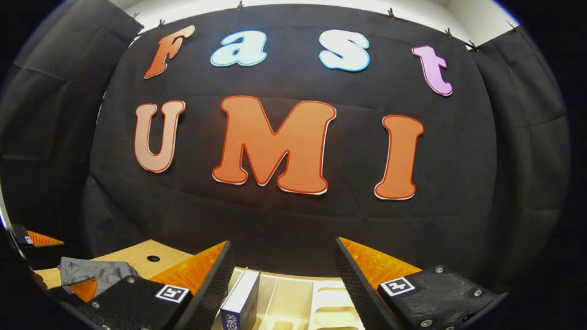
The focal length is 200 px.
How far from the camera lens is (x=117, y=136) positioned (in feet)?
2.01

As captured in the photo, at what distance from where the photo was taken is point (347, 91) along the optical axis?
0.55 meters

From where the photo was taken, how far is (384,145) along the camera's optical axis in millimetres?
547

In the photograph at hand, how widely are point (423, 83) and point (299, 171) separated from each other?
581 mm

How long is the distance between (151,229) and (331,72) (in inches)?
38.41

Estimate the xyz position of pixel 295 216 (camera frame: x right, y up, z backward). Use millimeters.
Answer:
(8, -177, -573)

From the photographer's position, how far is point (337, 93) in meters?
0.55

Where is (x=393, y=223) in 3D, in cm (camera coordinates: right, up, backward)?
(32.7, -21.5, -55.4)

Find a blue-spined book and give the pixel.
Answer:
(240, 308)

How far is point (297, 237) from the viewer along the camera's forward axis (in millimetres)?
580

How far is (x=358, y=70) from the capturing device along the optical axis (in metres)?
0.55

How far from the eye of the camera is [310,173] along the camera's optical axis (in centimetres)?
55.7

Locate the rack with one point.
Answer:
(332, 319)

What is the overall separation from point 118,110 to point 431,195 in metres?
1.35

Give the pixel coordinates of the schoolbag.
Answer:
[96,269]

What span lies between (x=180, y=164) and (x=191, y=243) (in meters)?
0.35

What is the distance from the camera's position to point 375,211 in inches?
21.87
